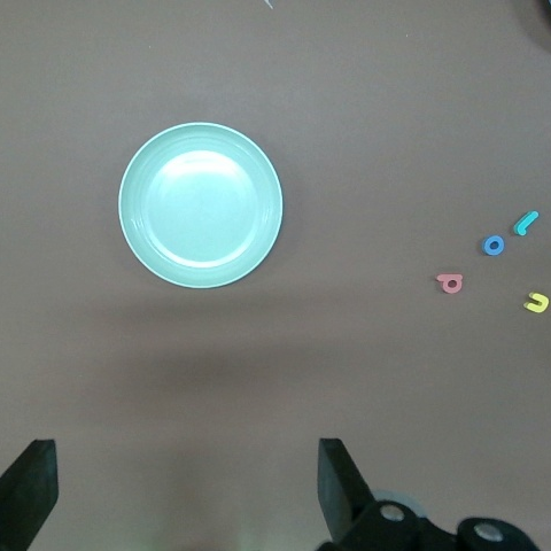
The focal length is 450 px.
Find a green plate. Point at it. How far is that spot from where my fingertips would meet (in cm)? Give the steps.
Where the fingertips would meet: pixel (189, 448), depth: about 16.4 cm
Green plate: pixel (199, 194), depth: about 55.1 cm
Forward = object depth - fingertip depth = 55.1 - 16.4 = 38.7 cm
Right of the fingertips: about -1.2 cm
Down from the fingertips: about -16.9 cm
Total distance = sqrt(forward^2 + right^2 + down^2) = sqrt(38.7^2 + (-1.2)^2 + (-16.9)^2) = 42.2 cm
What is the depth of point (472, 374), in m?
0.60
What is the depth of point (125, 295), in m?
0.58
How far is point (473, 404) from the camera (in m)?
0.60
